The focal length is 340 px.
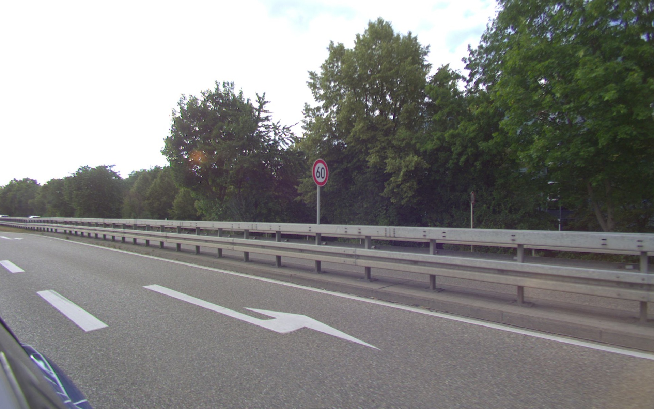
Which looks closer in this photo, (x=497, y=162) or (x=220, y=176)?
(x=497, y=162)

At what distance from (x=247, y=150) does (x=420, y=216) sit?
45.7ft

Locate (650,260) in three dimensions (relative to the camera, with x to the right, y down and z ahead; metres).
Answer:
(3.90, 0.66, 4.03)

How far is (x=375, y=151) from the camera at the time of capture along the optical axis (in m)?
18.2

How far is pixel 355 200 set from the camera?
72.4 feet

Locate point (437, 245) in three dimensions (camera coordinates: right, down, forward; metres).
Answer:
(1.94, 0.68, 5.70)

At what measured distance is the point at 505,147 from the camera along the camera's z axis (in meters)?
15.6

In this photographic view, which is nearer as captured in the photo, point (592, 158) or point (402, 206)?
point (592, 158)

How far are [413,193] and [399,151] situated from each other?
2.42 metres

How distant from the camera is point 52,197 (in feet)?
224

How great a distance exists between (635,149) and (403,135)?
9223 millimetres

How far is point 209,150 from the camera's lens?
27.2 m

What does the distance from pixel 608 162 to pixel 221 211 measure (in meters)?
25.5

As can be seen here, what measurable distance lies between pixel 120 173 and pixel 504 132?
220 feet

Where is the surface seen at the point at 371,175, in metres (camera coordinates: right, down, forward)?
(2.80, -1.54, 19.36)

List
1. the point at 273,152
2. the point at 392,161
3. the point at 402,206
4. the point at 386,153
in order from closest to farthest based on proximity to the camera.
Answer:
the point at 392,161 → the point at 386,153 → the point at 402,206 → the point at 273,152

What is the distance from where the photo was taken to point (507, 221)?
16000 mm

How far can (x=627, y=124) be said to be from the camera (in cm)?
1064

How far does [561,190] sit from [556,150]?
4037 millimetres

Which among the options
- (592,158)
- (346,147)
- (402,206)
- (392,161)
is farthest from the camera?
(346,147)

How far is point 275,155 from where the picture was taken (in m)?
28.8

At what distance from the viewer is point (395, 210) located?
19.8 m

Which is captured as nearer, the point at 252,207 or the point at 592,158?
the point at 592,158
